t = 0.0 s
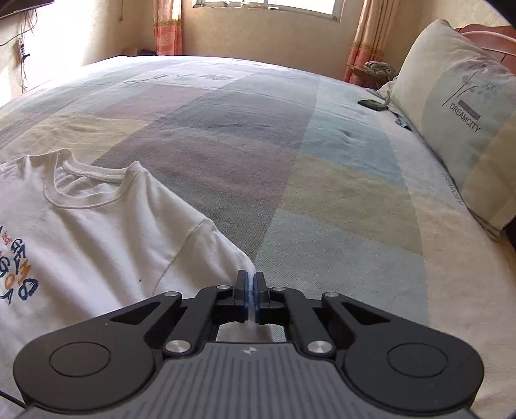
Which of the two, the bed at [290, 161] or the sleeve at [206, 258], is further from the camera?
The bed
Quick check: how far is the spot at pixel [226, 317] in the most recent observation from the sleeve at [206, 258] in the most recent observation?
8.7 cm
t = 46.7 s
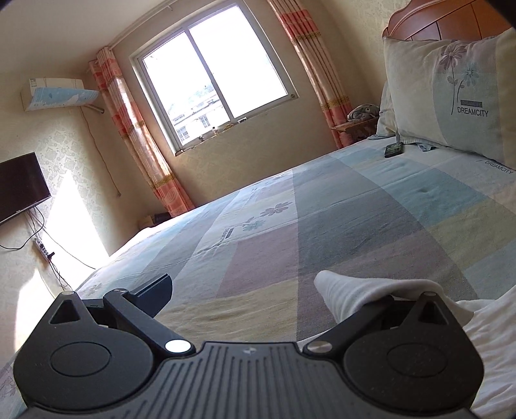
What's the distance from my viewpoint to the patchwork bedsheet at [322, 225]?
52.8 cm
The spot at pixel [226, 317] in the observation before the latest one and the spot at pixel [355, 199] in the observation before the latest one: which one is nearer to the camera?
The spot at pixel [226, 317] in the observation before the latest one
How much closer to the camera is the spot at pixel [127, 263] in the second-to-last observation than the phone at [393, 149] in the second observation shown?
63.3 cm
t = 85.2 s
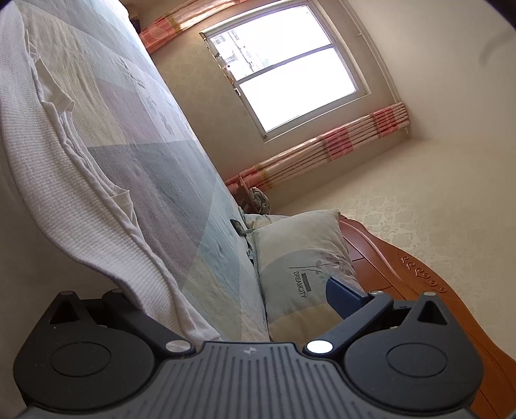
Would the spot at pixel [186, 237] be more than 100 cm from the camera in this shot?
Nope
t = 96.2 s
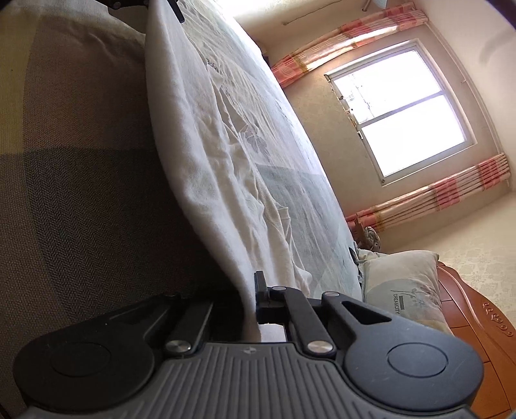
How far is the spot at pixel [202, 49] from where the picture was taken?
38.8 cm
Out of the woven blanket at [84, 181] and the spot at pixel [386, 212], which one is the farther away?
The spot at pixel [386, 212]
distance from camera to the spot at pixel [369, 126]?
227.3 cm
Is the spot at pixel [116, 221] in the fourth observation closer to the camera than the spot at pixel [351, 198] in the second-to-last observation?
Yep
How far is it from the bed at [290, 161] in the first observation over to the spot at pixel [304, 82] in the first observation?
66.6 cm
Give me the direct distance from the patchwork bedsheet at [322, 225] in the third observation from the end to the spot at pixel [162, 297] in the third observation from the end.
46.1 cm
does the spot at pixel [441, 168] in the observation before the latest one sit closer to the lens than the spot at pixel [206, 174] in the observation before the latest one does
Nope
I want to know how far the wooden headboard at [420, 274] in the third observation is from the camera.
83.3 cm
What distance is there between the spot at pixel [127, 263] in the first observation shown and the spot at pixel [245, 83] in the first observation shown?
62.0 cm
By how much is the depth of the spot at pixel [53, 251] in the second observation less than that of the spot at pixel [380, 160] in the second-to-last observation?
87.6 cm
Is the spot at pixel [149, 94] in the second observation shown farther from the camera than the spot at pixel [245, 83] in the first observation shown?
Yep
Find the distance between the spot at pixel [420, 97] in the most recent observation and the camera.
195.8 cm
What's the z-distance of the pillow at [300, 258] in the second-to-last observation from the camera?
78.1 cm
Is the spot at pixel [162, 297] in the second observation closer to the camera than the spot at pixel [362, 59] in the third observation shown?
Yep
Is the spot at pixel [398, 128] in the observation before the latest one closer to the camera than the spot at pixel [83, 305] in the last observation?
Nope
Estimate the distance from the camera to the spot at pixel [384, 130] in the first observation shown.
47.8 cm
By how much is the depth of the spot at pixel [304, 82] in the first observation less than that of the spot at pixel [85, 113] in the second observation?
130.1 cm
